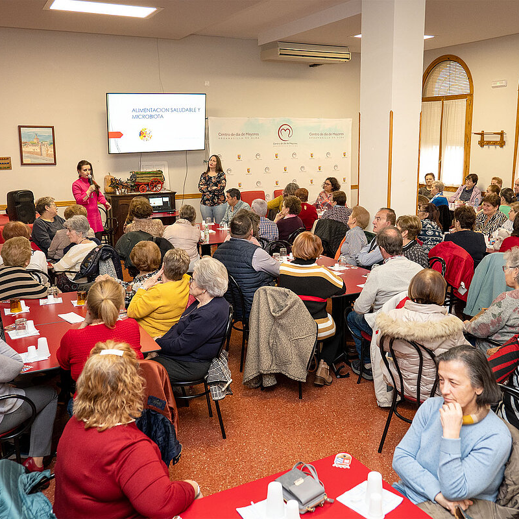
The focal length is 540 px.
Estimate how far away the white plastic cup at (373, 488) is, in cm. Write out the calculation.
Opposite edges: (370, 471), (367, 502)
Physical size ≈ 10.3 cm
Size in pixels = √((370 - 367)² + (502 - 471)²) = 31 px
Depth = focal length · physical size / size in pixels = 540 · 10.3 / 31 = 179.4 cm
